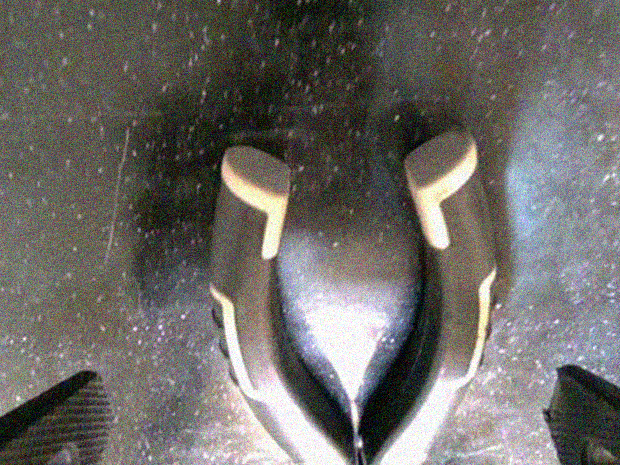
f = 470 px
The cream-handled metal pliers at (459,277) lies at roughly 9 centimeters from the camera.
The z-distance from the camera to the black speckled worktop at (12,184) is 9 centimeters.
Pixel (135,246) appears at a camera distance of 10 centimeters.
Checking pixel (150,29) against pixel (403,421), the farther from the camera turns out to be pixel (403,421).
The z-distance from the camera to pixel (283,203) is 8 centimeters.
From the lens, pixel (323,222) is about 10 centimeters away.
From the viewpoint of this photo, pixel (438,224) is 8 centimeters away.
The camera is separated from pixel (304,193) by 10 centimeters.
